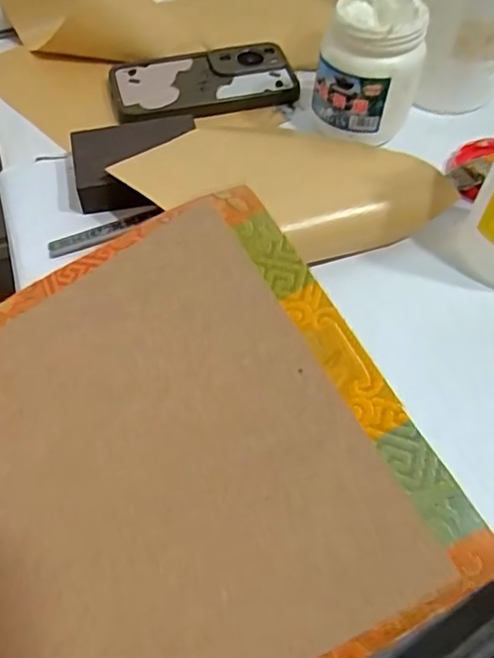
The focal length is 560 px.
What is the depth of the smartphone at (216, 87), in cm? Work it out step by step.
Edges: (110, 96), (295, 73)
True size parallel to the image plane ~ 16.5 cm
Apparent size = sqrt((295 - 110)**2 + (96 - 73)**2) = 186 px
Depth = focal length * true size / apparent size = 560 * 16.5 / 186 = 49.7 cm
